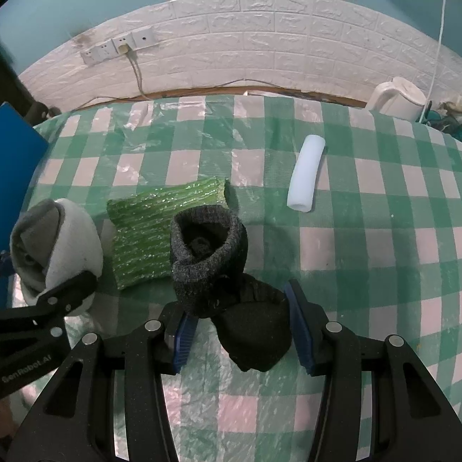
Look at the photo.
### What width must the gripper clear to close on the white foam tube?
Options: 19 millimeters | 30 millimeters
19 millimeters

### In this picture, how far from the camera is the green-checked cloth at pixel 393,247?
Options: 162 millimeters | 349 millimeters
162 millimeters

